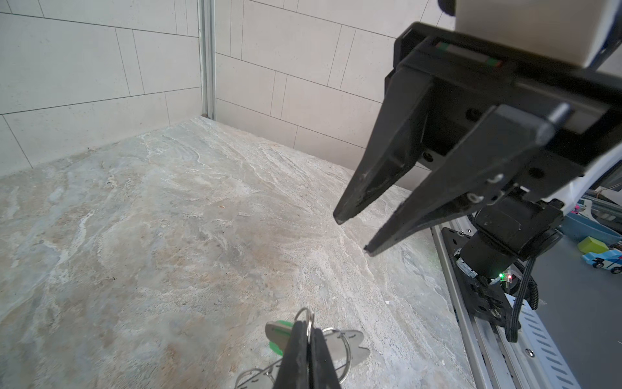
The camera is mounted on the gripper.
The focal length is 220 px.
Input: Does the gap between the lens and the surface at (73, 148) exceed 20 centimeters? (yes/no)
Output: Yes.
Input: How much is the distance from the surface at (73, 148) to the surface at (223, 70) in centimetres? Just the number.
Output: 43.7
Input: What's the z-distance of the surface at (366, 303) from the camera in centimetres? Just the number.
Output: 30.2
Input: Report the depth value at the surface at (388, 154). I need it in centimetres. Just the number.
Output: 11.1
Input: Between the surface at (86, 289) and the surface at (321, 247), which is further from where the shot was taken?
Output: surface at (321, 247)
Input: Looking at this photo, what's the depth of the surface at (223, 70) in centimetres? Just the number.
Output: 68.4
